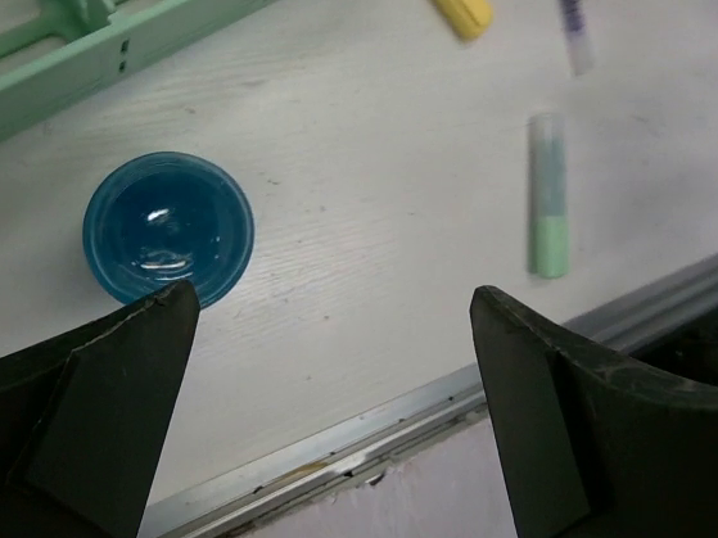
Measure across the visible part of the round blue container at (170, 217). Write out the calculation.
True size ≈ 6.2 cm
Edges: (83, 225), (253, 233)
Size in pixels = √((253 - 83)² + (233 - 225)²) = 170 px
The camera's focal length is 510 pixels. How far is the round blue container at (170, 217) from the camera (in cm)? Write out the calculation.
Depth = focal length · true size / size in pixels = 510 · 6.2 / 170 = 18.6 cm
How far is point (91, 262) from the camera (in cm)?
18.3
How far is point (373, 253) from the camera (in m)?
0.31
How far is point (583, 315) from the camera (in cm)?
38.9
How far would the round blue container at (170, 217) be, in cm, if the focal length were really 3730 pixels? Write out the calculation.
Depth = focal length · true size / size in pixels = 3730 · 6.2 / 170 = 136.0 cm
